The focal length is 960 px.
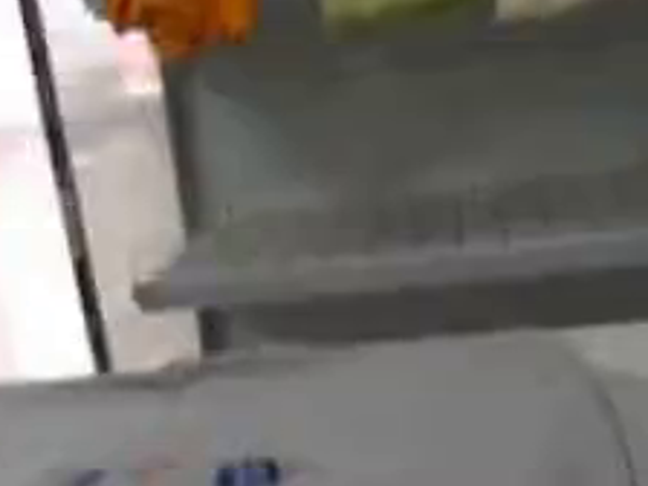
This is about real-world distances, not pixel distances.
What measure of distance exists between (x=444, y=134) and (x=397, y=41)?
156 millimetres

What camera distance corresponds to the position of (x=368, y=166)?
1.539m

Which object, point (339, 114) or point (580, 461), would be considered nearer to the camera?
point (580, 461)

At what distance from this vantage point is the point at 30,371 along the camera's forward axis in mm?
1961

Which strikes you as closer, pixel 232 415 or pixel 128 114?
pixel 232 415

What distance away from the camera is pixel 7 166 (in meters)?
1.881

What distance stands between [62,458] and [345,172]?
3.442 ft

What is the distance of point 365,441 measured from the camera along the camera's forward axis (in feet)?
1.637

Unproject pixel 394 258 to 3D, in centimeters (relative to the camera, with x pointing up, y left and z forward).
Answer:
(-2.1, -8.9, 119.3)

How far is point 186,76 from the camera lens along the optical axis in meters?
1.551

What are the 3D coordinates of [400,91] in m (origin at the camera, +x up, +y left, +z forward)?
(0.230, -0.120, 1.509)

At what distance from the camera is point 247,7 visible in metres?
1.141

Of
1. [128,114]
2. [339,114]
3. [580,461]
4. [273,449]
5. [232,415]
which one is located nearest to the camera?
[580,461]

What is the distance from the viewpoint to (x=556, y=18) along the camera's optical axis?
57.40 inches

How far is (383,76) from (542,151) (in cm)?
27.2

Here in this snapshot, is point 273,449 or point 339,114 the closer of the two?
point 273,449

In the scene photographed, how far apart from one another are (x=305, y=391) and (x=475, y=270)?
24.11 inches

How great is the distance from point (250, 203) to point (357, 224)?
0.834ft

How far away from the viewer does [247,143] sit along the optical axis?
1559 mm

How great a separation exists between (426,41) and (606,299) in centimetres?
48.6

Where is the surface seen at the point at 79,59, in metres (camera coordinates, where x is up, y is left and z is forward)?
(0.328, 0.442, 1.807)

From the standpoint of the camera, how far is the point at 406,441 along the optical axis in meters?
0.491

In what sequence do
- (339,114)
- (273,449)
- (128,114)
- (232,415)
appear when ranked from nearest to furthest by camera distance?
(273,449)
(232,415)
(339,114)
(128,114)
